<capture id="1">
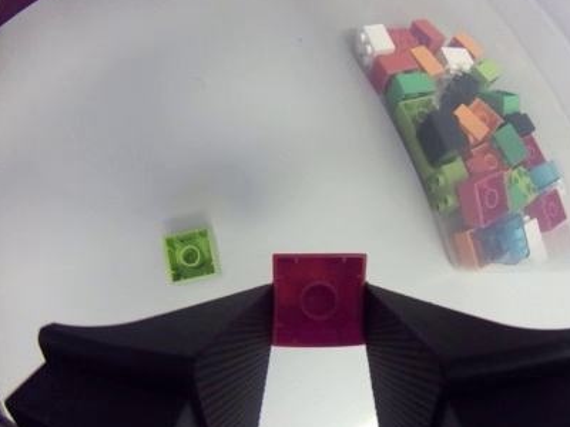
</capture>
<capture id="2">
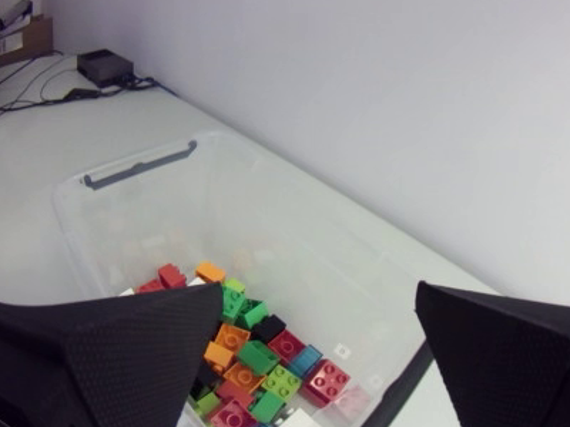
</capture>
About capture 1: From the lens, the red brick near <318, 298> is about 0.11 m away.
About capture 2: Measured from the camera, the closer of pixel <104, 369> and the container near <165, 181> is pixel <104, 369>.
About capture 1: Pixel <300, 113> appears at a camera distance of 0.26 m.
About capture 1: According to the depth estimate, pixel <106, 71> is 0.27 m from the camera.
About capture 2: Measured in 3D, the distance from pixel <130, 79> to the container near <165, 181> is 0.69 m.
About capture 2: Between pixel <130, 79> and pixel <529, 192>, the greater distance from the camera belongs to pixel <130, 79>.
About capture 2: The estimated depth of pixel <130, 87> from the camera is 0.78 m.
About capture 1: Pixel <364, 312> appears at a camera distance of 0.11 m.
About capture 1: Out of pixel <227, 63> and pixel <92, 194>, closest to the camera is pixel <92, 194>.
